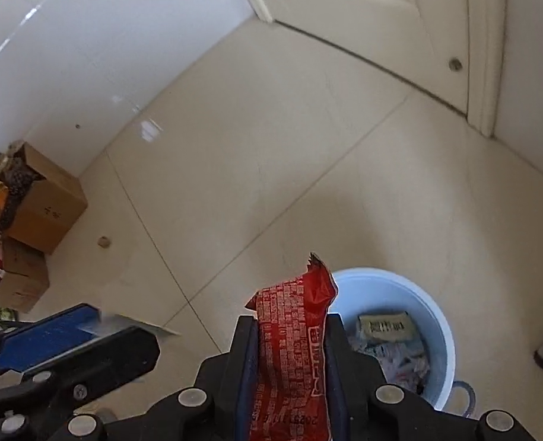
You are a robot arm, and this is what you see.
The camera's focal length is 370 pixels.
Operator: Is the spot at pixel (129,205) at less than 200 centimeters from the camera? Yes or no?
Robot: yes
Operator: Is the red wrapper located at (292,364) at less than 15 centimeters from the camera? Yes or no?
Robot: yes
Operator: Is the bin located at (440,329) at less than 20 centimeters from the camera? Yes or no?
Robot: no
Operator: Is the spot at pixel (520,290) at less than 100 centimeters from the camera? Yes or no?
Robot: yes
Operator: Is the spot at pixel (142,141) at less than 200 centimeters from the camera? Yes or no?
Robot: yes
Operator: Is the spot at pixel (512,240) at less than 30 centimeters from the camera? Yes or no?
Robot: no
